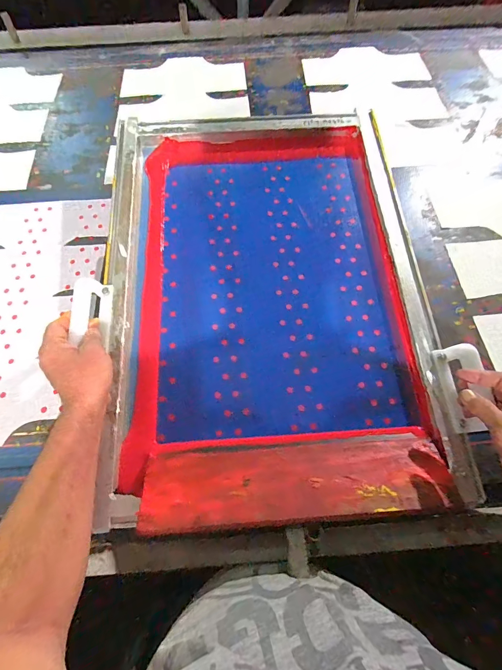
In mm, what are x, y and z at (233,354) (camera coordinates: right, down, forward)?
(-29, 31, 520)

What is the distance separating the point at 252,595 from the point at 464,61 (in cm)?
130.5

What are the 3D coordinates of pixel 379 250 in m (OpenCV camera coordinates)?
(0.234, -0.155, 0.584)

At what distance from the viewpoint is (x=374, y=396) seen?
502 mm

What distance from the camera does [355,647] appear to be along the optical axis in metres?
0.263

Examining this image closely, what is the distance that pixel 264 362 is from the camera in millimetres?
514

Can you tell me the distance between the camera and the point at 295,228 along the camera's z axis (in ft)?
1.995

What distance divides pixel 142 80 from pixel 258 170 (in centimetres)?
52.8

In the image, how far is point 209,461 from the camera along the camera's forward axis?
17.68 inches

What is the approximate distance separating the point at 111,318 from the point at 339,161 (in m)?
0.557

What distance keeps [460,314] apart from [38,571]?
2.251 feet

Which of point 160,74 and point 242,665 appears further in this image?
point 160,74

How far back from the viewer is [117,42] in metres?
1.020

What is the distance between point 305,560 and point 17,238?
763mm

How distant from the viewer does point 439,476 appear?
0.416m

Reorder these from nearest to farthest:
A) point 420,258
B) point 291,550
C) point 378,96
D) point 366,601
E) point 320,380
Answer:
point 366,601
point 291,550
point 320,380
point 420,258
point 378,96

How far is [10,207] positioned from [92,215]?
0.185 metres

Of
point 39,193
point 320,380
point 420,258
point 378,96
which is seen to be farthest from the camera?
point 378,96

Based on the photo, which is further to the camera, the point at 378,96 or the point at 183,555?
the point at 378,96

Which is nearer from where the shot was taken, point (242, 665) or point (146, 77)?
point (242, 665)

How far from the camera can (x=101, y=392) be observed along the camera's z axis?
42.3 cm

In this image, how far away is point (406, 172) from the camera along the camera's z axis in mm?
712

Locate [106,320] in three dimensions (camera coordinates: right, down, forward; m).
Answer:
(-0.231, -0.022, 0.508)
